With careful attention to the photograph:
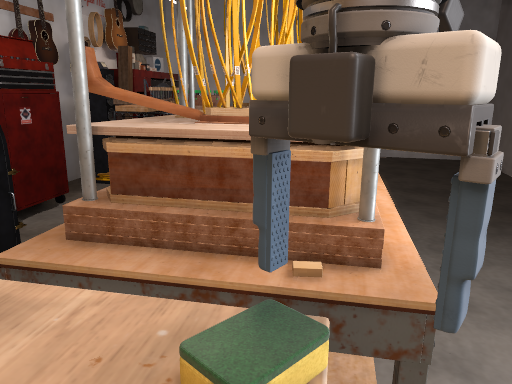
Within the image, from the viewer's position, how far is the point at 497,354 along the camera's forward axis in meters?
1.725

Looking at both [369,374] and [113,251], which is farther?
[369,374]

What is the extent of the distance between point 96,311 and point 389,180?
5125 millimetres

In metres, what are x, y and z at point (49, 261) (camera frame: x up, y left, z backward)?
(-0.127, 0.376, -0.734)

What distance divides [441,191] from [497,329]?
2936mm

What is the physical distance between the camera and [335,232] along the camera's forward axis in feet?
2.369

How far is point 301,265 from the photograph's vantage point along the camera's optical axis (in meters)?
0.692

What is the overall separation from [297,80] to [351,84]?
0.025 meters

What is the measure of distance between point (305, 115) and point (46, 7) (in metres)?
5.115

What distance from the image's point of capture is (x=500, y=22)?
6.180 metres

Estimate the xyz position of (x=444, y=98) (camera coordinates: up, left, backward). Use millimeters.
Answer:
(37, -74, -159)

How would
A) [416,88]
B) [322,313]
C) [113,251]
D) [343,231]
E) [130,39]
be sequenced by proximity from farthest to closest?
[130,39] → [113,251] → [343,231] → [322,313] → [416,88]

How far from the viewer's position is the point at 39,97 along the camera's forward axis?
347.7 cm

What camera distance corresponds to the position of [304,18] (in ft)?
0.636

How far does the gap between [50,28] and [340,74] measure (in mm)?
4870

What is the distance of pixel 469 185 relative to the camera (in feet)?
0.558

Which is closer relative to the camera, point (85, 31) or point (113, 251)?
point (113, 251)

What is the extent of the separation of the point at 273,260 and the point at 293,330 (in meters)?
0.074

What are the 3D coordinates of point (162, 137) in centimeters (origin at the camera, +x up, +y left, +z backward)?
(11.7, 20.1, -86.5)

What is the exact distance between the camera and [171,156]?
79.6 cm

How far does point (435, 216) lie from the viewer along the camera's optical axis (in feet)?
12.000

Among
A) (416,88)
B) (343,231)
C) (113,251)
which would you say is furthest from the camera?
(113,251)

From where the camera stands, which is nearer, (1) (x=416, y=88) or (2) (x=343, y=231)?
(1) (x=416, y=88)
